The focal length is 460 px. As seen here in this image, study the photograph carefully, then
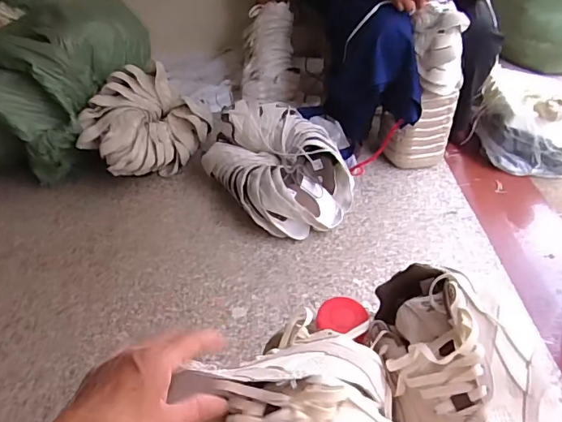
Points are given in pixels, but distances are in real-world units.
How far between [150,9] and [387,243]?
1.544 metres

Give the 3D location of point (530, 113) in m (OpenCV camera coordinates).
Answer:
(0.718, -0.281, 1.336)

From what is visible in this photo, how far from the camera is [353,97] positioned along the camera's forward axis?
1357 mm

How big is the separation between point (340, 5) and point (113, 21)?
685 mm

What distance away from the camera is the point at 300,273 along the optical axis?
110.4 centimetres

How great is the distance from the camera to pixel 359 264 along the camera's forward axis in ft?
3.633

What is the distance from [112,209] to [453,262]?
92.5 cm

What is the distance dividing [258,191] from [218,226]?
0.159 m

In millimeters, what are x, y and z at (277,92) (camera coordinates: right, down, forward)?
(-12, -426, 1676)

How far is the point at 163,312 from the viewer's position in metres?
1.022

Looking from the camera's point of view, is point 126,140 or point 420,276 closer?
point 420,276

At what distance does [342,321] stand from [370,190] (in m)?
0.888

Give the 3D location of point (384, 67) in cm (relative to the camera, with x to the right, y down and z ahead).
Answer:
(27.5, -37.9, 122.9)

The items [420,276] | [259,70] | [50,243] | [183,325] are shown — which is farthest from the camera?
[259,70]

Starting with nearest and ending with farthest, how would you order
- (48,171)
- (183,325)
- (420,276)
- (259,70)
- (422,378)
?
(422,378) < (420,276) < (183,325) < (48,171) < (259,70)

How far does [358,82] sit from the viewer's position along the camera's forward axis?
4.341ft

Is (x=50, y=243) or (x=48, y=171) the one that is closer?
(x=50, y=243)

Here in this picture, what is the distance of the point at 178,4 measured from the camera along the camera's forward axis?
2024 millimetres

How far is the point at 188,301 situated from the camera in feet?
3.446

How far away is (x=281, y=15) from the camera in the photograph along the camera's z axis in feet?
5.494

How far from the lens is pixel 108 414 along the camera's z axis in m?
0.301

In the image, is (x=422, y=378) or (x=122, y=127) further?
(x=122, y=127)

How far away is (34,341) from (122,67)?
85.4 centimetres
